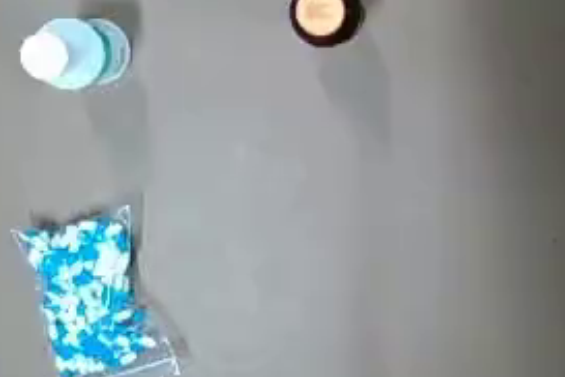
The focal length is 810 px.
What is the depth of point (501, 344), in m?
0.60
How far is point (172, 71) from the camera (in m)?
0.58
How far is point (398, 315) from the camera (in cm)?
60.0
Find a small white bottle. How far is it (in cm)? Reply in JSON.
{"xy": [73, 54], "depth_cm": 49.8}
